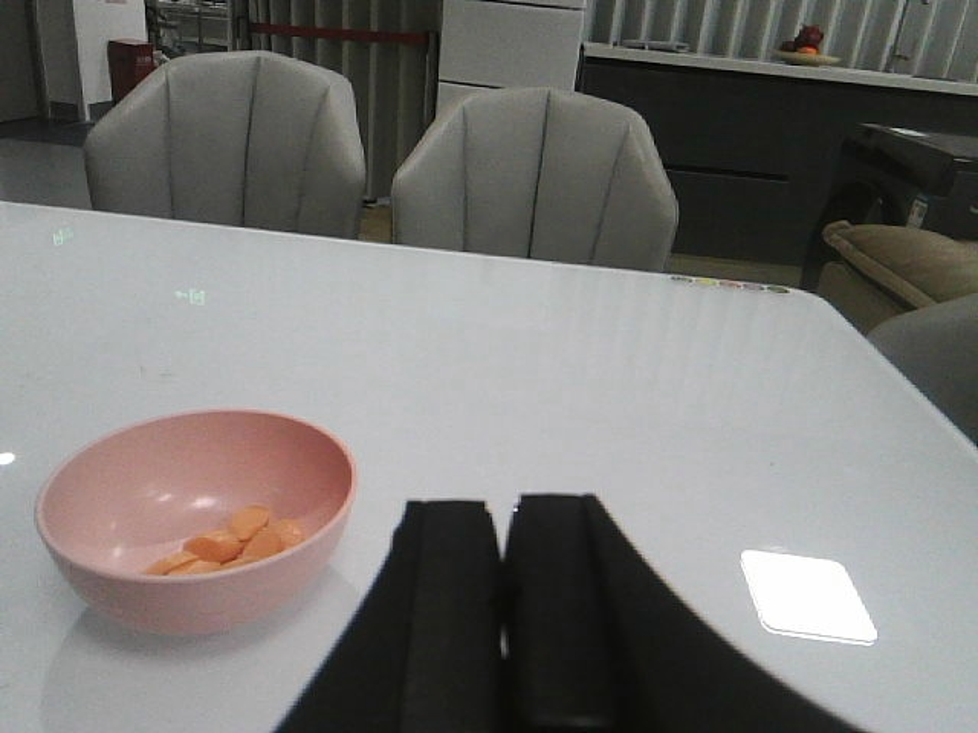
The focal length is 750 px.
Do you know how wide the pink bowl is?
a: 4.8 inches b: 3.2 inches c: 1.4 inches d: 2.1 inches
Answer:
a
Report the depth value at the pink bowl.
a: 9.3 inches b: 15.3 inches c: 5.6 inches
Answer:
b
